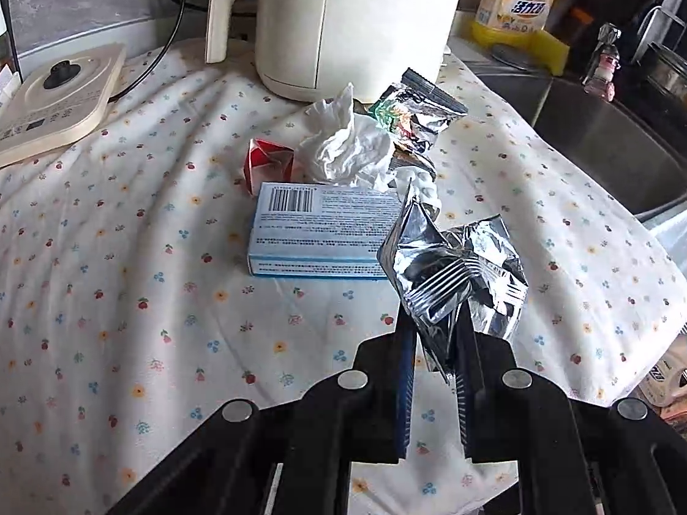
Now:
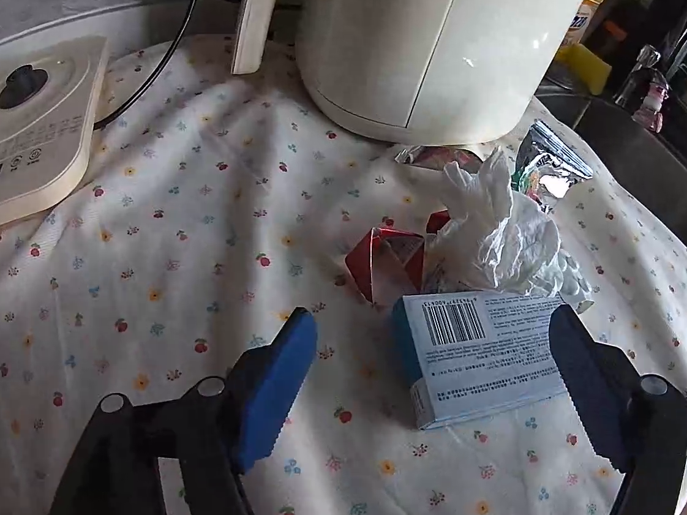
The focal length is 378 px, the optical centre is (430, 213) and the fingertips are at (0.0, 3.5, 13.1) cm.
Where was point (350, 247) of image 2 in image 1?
[246, 159]
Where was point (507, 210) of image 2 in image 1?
[347, 126]
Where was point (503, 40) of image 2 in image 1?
[383, 16]
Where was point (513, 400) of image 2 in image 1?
[317, 256]
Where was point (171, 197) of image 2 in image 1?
[150, 137]
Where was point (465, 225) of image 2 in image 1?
[318, 138]
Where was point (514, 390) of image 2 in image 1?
[320, 249]
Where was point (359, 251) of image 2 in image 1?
[248, 159]
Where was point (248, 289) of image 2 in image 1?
[175, 180]
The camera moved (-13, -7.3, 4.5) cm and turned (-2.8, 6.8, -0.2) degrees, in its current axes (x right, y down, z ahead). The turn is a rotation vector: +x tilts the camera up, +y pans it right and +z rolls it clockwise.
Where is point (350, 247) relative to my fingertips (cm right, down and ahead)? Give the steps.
Same point in image 1: (246, 159)
Lens distortion: too large to triangulate
Estimated depth ≈ 21.5 cm
Right of the camera = (x - centre x) * depth / focal length = (350 - 430) * 21.5 / 378 = -4.6 cm
Down from the camera = (y - centre y) * depth / focal length = (247 - 213) * 21.5 / 378 = 1.9 cm
From the fingertips = (right, down, depth) - fingertips = (-4.6, 1.9, 21.5) - (0.0, 3.5, 13.1) = (-4.6, -1.6, 8.4) cm
Between the fingers? no
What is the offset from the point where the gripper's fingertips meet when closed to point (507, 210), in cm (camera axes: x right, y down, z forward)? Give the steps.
Same point in image 1: (347, 126)
Lens distortion: small
With the camera's turn undone = (347, 126) rotated by (2.8, -6.8, 0.2) degrees = (297, 103)
Shift in x = 297 - 507 = -210 px
Pixels from centre = 297 - 430 = -133 px
Depth = (focal length * move right - pixels from centre * move ahead) / shift = (378 * (-13) - (-133) * 4.5) / (-210) = (-4914 - (-598.5)) / (-210) = -4315.5 / (-210) = 20.6 cm
Right of the camera = (x - centre x) * depth / focal length = (507 - 430) * 20.6 / 378 = 4.2 cm
Down from the camera = (y - centre y) * depth / focal length = (210 - 213) * 20.6 / 378 = -0.2 cm
From the fingertips = (right, down, depth) - fingertips = (4.2, -0.2, 20.6) - (0.0, 3.5, 13.1) = (4.2, -3.7, 7.5) cm
Between the fingers? no
